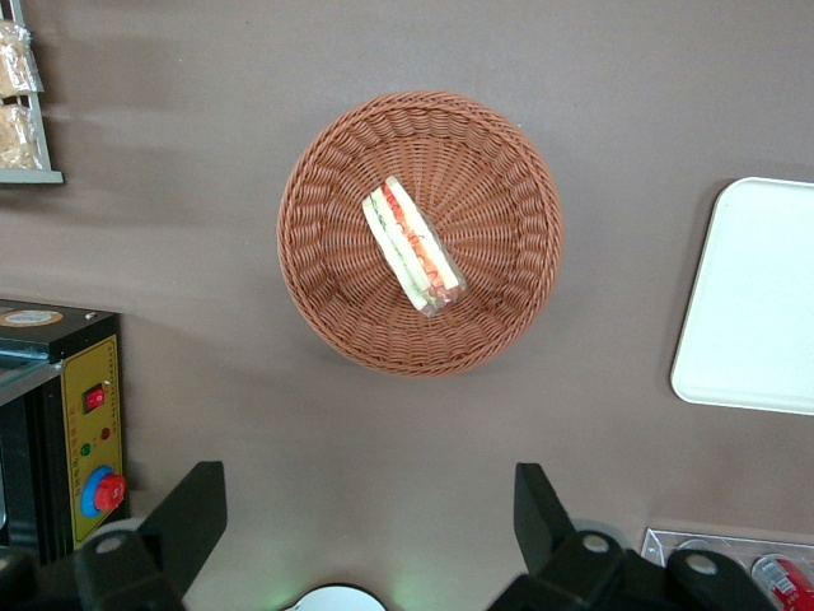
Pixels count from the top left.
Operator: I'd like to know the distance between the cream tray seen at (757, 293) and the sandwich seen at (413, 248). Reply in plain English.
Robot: A string stretched from the cream tray to the sandwich would measure 41.0 cm.
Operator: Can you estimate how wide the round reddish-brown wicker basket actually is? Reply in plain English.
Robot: To fit around the round reddish-brown wicker basket, the fingers should spread 29.2 cm.
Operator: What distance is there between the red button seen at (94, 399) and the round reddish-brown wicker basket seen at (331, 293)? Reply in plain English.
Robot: A string stretched from the red button to the round reddish-brown wicker basket would measure 29.9 cm.
